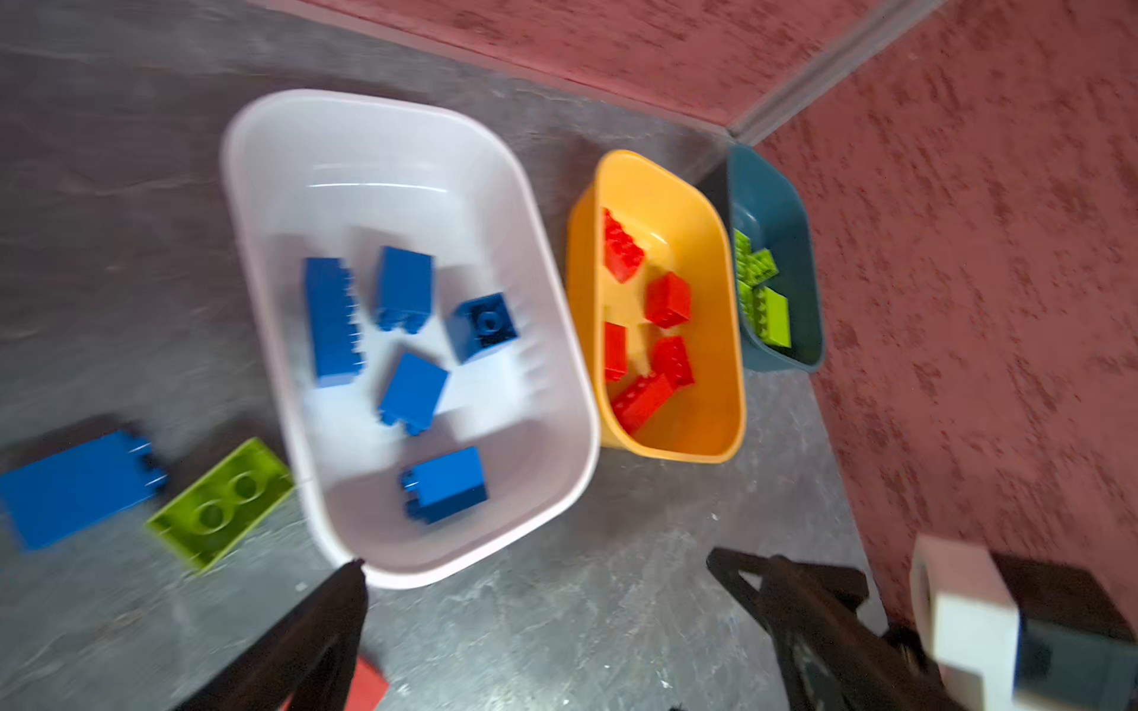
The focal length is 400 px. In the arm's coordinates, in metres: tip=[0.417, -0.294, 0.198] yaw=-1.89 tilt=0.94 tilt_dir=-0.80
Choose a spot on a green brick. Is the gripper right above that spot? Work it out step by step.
Green brick: at (221, 501)
Going straight down, the gripper lands at: (405, 536)
Gap right in the picture ≈ -0.085 m
Gap up in the picture ≈ 0.018 m
Picture right, in the arm's axes = (cos(yaw), sin(yaw)) = (cos(-1.89), sin(-1.89)) = (-0.314, -0.949)
Picture up, in the arm's axes = (-sin(yaw), cos(yaw)) = (0.949, -0.314)
Move = gap right × picture right + gap up × picture up = -0.085 × (-0.314, -0.949) + 0.018 × (0.949, -0.314) = (0.044, 0.075) m
Target = tip + move = (0.417, -0.294) + (0.044, 0.075) = (0.461, -0.219) m
Length of the move = √(0.044² + 0.075²) = 0.087 m
Lined up (within 0.02 m)? 0.087 ≥ 0.02, so no
